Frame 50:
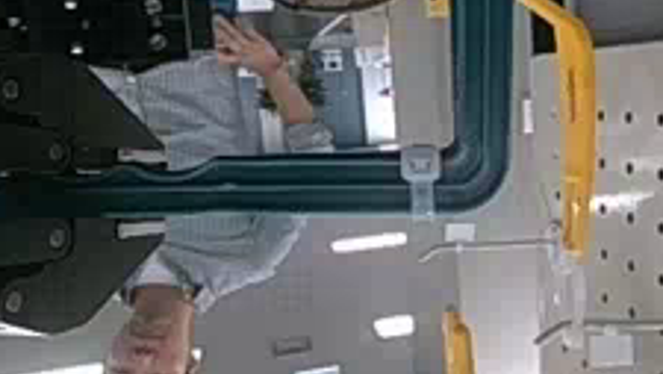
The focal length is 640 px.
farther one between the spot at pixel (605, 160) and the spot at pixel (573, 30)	the spot at pixel (605, 160)
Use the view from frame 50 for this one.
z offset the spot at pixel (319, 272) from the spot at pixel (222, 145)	7.1 feet
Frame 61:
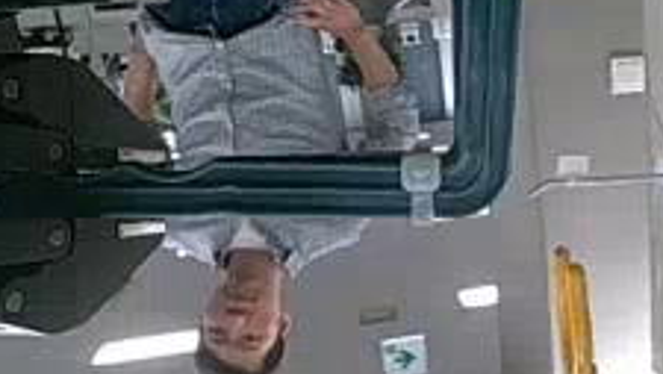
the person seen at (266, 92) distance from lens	4.5 feet
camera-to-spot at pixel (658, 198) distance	1.4 feet
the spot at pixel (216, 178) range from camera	0.4 feet
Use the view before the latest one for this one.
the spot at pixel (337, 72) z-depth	18.9 feet
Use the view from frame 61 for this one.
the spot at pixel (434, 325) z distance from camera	10.7 feet
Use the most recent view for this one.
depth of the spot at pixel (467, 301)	10.8 feet
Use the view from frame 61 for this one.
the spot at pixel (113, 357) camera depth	11.1 feet
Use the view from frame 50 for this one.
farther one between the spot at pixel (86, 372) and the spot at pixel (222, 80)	the spot at pixel (86, 372)
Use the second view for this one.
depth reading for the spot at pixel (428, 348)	10.5 feet
